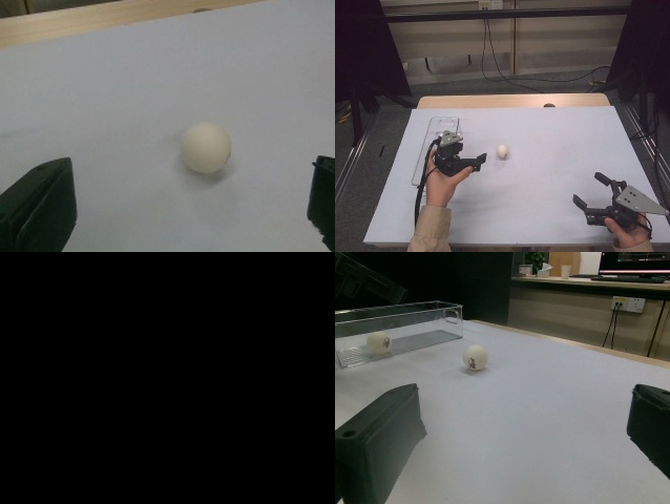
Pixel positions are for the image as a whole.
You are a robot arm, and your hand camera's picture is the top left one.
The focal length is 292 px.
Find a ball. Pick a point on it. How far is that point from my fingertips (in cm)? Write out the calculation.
Where the fingertips would meet: at (188, 173), depth ~ 11.4 cm
Ball: at (204, 146), depth ~ 21.4 cm
Ahead = object depth - fingertip depth = 21.4 - 11.4 = 10.0 cm
Right of the fingertips ~ 2.0 cm
Down from the fingertips ~ -1.3 cm
Distance = sqrt(ahead**2 + right**2 + down**2) = sqrt(10.0**2 + 2.0**2 + (-1.3)**2) = 10.3 cm
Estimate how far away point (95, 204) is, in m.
0.211
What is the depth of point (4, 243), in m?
0.062
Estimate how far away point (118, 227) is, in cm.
20.2
